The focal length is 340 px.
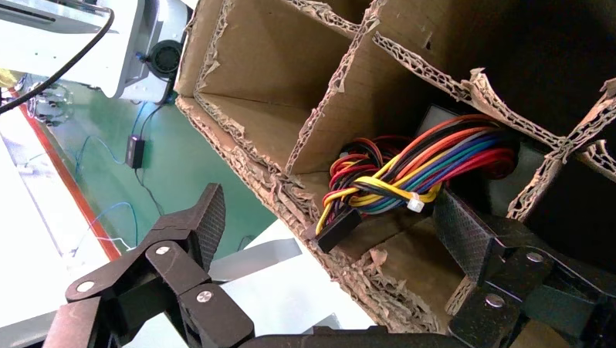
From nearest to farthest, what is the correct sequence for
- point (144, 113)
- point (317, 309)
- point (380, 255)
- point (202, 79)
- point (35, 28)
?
point (380, 255), point (202, 79), point (317, 309), point (35, 28), point (144, 113)

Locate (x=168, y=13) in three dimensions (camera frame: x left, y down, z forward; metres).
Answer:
(0.690, -0.795, 1.657)

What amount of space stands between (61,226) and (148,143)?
1.380 metres

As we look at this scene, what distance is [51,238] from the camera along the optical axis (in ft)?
8.782

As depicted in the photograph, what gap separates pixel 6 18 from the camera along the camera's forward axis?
1313mm

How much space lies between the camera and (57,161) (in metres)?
3.384

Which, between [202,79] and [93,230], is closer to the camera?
[202,79]

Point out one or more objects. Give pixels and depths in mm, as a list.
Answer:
- power supply (439, 168): 143 mm

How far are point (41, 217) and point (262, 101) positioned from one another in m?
3.355

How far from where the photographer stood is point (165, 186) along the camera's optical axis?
210.8 cm

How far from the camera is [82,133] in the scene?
116.53 inches

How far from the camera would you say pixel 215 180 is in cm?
181.2

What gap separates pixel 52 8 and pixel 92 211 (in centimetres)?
192.2

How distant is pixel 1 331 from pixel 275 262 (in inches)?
22.55

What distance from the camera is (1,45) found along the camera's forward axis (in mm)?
1349

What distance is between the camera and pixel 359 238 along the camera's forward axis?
17.5 centimetres

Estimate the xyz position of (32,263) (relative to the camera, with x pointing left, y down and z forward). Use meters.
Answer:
(2.050, 0.667, 2.467)

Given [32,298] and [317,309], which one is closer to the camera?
[317,309]
